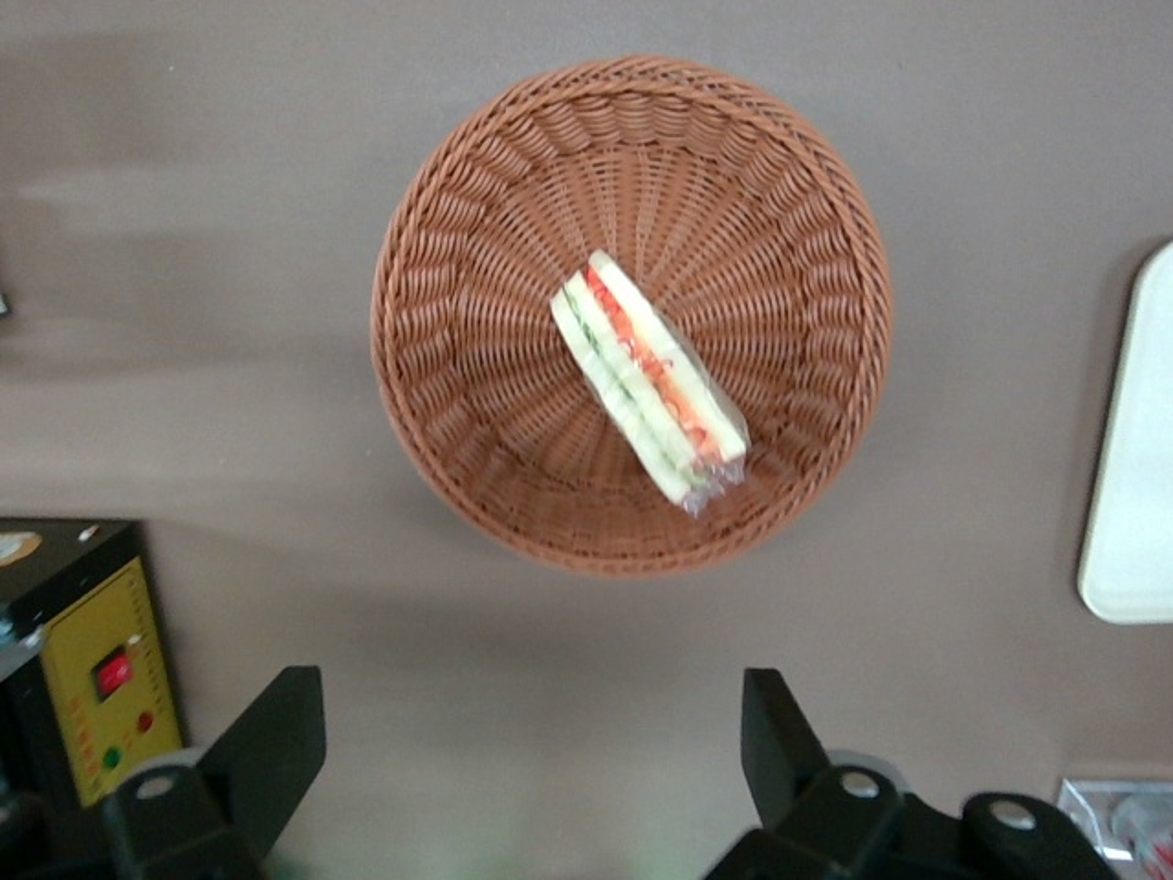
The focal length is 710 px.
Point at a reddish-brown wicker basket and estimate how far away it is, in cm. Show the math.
Location: (662, 164)
Endpoints: (372, 316), (889, 316)
Size in pixels = 889 - 372 = 517 px
True size ~ 28.7 cm
Distance = focal length * true size / size in pixels = 710 * 28.7 / 517 = 39.4 cm
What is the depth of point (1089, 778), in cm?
55.5
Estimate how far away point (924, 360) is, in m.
0.453
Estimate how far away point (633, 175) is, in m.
0.409
